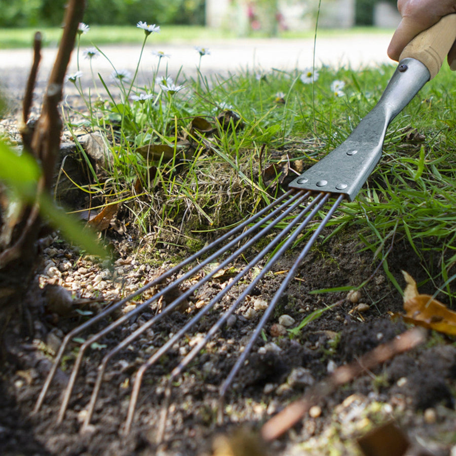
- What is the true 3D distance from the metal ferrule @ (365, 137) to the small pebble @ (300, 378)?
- 18.0 centimeters.
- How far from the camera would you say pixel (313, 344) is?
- 37.6 centimeters.
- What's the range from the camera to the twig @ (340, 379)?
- 28.8 centimeters.
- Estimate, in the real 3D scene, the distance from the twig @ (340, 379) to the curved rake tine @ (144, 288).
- 12.0 centimeters.
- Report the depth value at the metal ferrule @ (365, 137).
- 44.5 centimeters.
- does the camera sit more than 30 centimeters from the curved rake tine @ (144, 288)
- Yes.
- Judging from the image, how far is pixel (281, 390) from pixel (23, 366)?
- 13.2 centimeters.
